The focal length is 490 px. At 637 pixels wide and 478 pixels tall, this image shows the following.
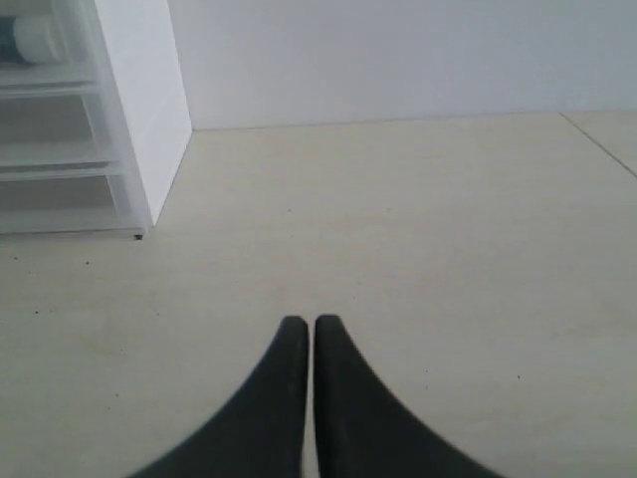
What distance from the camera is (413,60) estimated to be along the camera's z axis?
0.633 m

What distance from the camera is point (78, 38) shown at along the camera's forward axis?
376mm

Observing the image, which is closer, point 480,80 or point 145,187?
point 145,187

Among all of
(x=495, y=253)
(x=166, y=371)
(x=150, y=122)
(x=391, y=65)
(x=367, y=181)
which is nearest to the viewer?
(x=166, y=371)

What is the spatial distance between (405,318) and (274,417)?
31.1 cm

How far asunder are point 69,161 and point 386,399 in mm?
433

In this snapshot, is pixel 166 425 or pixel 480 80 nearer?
pixel 166 425

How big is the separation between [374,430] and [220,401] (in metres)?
0.271

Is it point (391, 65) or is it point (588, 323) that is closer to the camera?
point (588, 323)

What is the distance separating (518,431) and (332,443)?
26.7 centimetres

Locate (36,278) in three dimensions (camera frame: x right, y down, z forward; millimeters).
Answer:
(-242, 52, 428)

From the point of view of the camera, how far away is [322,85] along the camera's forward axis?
0.648m

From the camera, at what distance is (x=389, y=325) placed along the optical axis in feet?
1.204

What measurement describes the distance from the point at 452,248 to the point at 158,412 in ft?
0.899

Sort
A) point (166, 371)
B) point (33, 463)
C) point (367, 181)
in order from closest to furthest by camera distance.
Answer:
point (33, 463), point (166, 371), point (367, 181)

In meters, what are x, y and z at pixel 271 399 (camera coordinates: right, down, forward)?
(-0.007, 0.029, 0.079)

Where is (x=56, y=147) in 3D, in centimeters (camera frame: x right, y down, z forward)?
(-22.9, -6.2, 43.5)

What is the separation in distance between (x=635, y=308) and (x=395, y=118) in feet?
1.285

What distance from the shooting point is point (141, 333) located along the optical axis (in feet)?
1.214

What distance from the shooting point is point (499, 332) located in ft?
1.177

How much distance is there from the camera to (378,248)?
1.463 ft

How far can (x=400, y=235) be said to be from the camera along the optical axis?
46.1cm

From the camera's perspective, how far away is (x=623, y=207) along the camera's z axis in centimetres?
48.6
